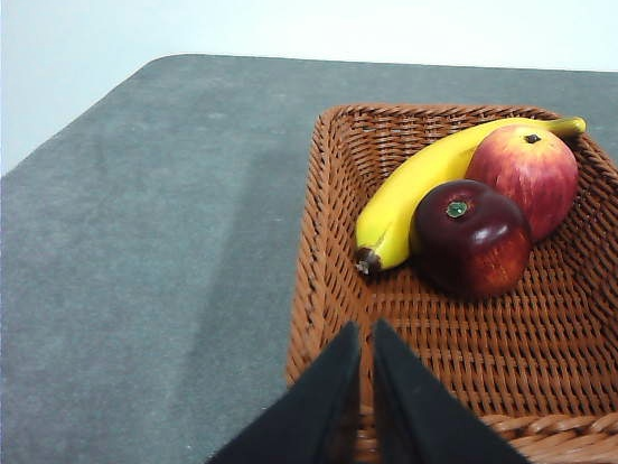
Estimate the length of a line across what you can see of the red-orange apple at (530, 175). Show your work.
Real span ≈ 6.9 cm
Edges: (488, 136), (569, 210)
Apparent span = √((569 − 488)² + (210 − 136)²) = 110 px
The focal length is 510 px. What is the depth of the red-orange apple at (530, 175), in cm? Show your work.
Depth = focal length × real span / apparent span = 510 × 6.9 / 110 = 32.0 cm
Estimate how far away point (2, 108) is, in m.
0.725
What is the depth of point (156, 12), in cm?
66.8
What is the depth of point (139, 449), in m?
0.218
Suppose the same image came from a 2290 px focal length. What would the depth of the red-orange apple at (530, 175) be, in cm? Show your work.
Depth = focal length × real span / apparent span = 2290 × 6.9 / 110 = 143.6 cm
